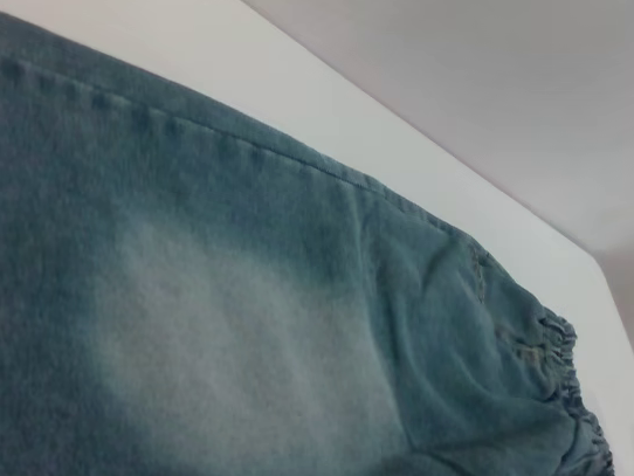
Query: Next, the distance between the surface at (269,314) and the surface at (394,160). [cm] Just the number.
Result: 20.3
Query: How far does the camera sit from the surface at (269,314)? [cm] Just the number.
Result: 29.1
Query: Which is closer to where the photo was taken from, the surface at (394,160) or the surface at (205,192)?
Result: surface at (205,192)
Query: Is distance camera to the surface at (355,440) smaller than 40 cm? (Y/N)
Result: Y
